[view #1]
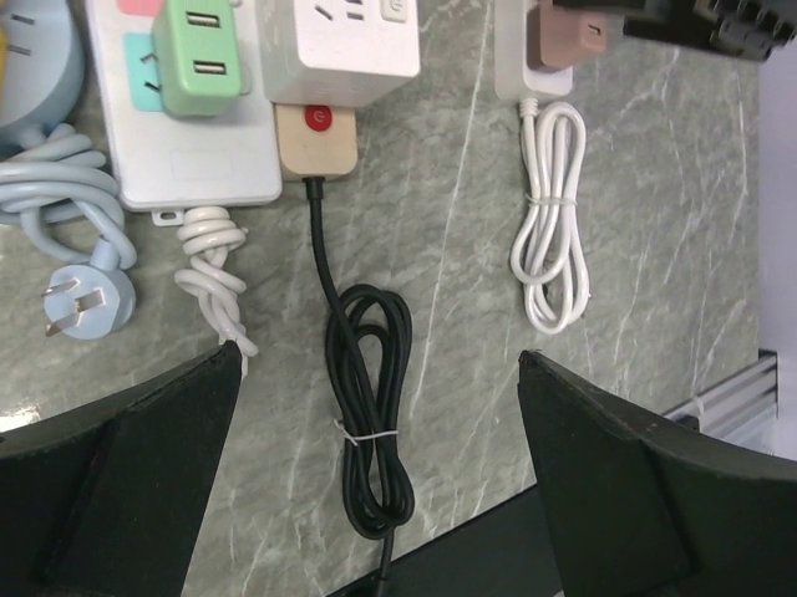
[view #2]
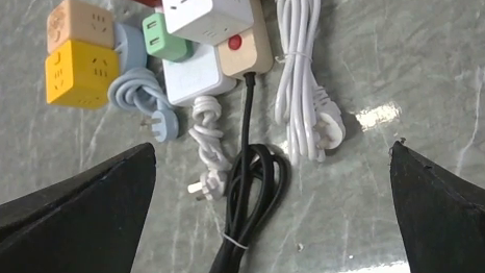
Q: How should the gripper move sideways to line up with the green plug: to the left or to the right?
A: Left
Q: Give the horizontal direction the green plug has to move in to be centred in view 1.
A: Right
